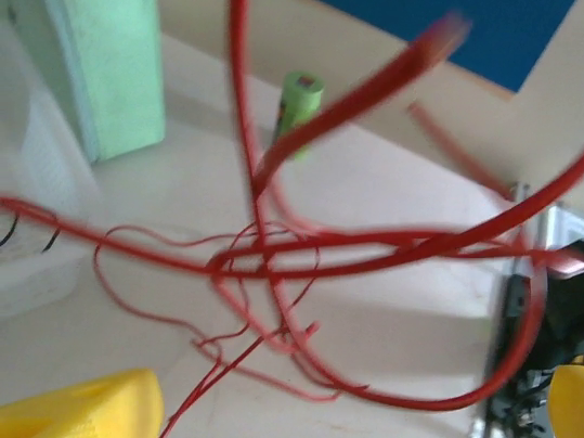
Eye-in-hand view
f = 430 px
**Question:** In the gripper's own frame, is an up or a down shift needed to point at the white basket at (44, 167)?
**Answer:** down

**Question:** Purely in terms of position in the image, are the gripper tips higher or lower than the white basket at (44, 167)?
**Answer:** lower

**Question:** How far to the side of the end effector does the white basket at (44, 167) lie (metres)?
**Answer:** left: 0.296

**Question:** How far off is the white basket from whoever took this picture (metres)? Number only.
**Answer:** 0.407

